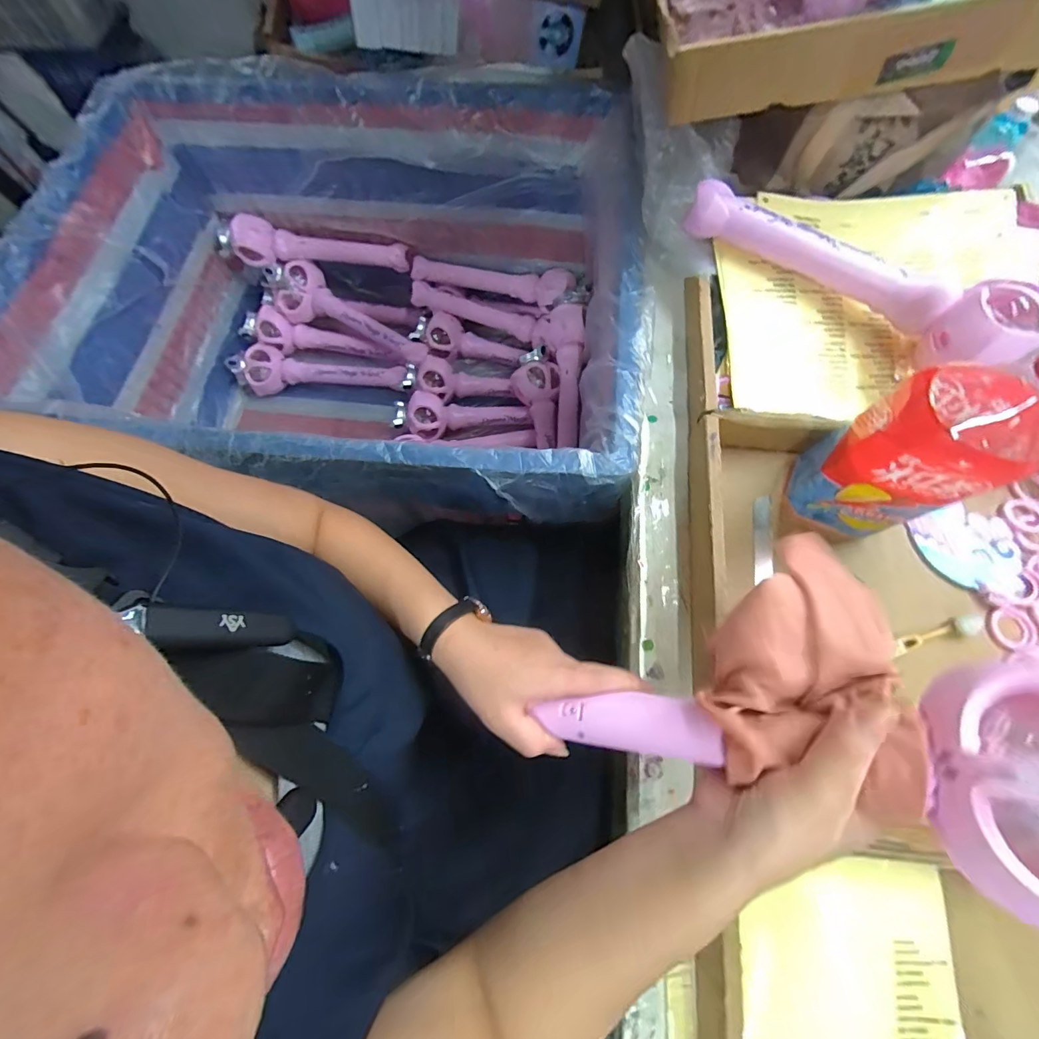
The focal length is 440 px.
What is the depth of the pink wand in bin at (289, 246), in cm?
84.6
